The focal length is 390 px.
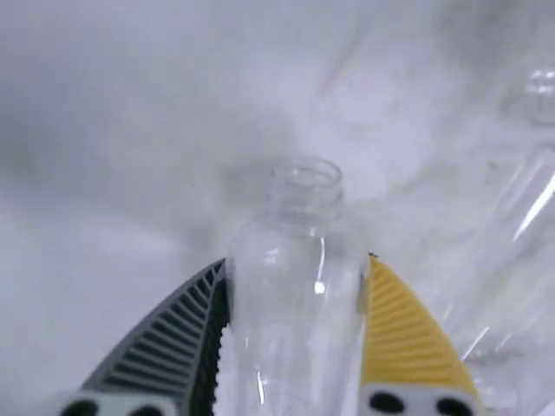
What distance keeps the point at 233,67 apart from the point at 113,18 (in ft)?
0.107

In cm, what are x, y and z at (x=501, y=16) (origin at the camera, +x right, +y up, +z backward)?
(5.7, 4.9, -10.0)

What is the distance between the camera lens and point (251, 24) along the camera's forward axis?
0.101 meters

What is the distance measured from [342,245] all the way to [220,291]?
0.130ft

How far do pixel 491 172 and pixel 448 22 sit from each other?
4.7cm

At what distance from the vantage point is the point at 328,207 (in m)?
0.118

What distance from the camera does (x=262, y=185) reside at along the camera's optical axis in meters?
0.122

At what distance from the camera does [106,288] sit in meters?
0.142

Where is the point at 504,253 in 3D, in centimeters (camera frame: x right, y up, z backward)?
(7.7, -1.5, -13.4)

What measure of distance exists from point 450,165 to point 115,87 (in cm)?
10.0

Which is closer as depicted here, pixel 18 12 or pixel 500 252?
pixel 18 12

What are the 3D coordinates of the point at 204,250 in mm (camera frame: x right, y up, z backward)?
(-26, -14, -134)

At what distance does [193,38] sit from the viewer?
10.3 cm

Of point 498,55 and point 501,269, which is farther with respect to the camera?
point 501,269

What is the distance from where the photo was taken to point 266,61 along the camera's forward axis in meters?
0.105

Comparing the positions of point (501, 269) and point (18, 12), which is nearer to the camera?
point (18, 12)

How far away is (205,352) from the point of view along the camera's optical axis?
94 millimetres

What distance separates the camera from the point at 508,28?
0.101 metres

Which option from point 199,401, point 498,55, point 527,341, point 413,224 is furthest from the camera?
point 527,341

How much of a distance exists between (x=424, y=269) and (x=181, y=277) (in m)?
0.086

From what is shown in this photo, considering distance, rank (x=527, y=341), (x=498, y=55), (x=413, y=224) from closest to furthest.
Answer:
(x=498, y=55), (x=413, y=224), (x=527, y=341)

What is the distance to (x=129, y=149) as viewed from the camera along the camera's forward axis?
11.8 centimetres

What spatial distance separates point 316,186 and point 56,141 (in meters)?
0.078
